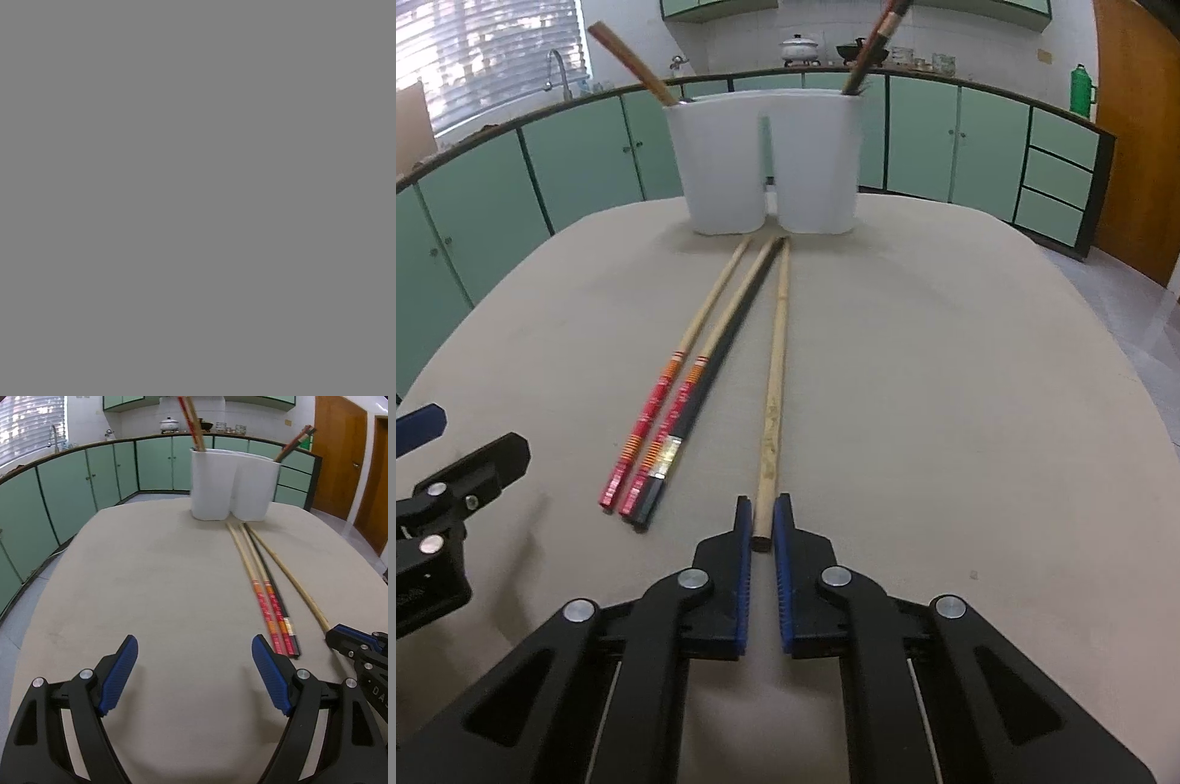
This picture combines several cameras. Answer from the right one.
distance from pixel (x=612, y=180) to the plain wooden chopstick at (x=774, y=374):
1631 millimetres
the white two-compartment holder at (x=814, y=166) depth from viewpoint:
244 millimetres
farther target (the plain wooden chopstick at (x=774, y=374), pixel (x=612, y=180)):
Pixel (x=612, y=180)
pixel (x=948, y=608) camera range:
64 millimetres
distant one of the black chopstick at (x=725, y=337), pixel (x=1011, y=464):
The black chopstick at (x=725, y=337)
lens-to-pixel (x=584, y=247) distance:
323 millimetres
estimated depth of pixel (x=848, y=327):
204 millimetres
